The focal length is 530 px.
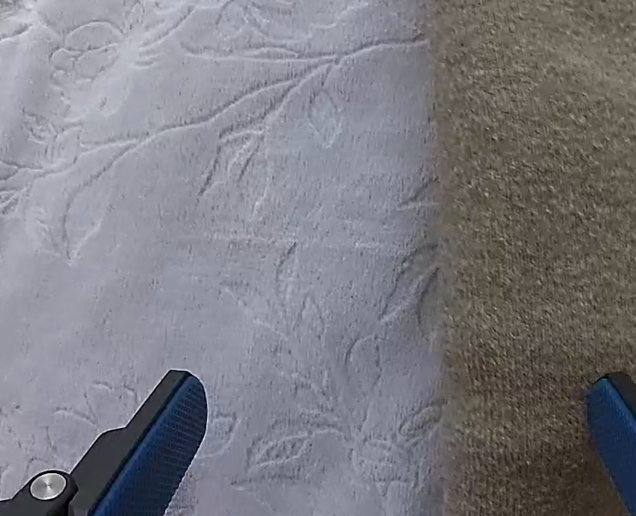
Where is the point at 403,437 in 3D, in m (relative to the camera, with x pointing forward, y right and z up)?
(0.177, 0.029, -0.064)

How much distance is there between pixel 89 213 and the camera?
0.635 feet

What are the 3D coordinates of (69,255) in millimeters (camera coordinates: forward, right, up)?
(193, -98, 0)

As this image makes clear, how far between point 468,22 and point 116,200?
0.142 m

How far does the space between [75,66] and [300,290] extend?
136mm

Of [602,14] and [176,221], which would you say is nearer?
[602,14]

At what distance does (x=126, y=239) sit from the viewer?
0.628 ft

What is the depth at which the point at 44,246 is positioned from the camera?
0.194m

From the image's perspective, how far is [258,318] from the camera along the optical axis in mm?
185

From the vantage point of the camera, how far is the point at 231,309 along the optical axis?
18.7cm

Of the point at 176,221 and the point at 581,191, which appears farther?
the point at 176,221

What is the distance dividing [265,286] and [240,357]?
0.027 meters

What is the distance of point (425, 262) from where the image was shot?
0.185m

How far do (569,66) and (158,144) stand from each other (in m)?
0.149

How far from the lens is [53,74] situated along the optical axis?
0.200 metres

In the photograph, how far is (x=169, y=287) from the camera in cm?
18.9

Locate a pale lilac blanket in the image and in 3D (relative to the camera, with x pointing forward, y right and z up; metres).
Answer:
(133, 126), at (0.195, -0.074, 0.050)
